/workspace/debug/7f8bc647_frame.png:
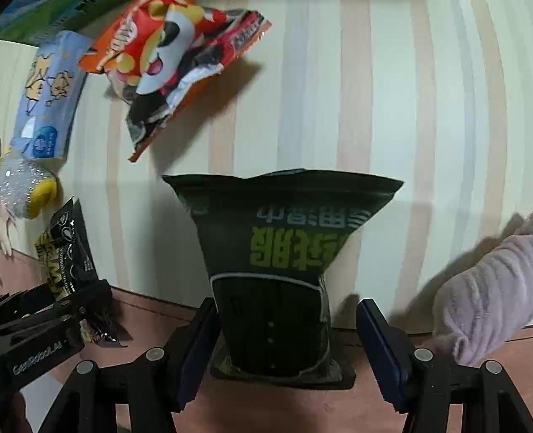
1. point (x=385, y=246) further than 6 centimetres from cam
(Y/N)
Y
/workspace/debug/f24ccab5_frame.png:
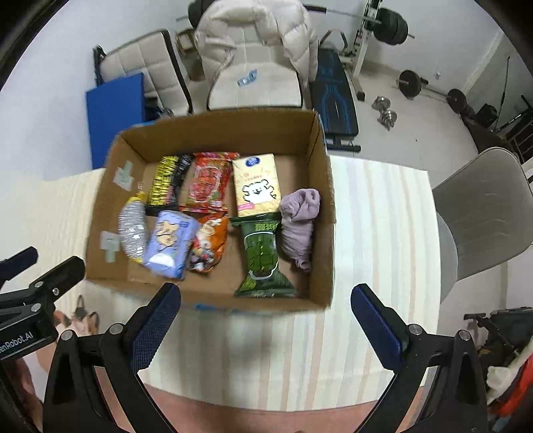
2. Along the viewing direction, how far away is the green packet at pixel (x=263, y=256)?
Approx. 25.5 centimetres
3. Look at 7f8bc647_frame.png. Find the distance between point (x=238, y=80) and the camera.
Approx. 11.6 centimetres
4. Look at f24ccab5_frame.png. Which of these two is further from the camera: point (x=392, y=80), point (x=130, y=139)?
Point (x=392, y=80)
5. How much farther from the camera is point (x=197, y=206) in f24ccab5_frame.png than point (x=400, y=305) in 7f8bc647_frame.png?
19.4 centimetres
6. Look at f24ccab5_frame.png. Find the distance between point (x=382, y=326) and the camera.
Approx. 7.4 centimetres
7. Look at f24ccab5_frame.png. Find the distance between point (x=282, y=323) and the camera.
Approx. 29.2 centimetres
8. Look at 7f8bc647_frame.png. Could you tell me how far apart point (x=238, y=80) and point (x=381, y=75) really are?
Approx. 7.0 centimetres
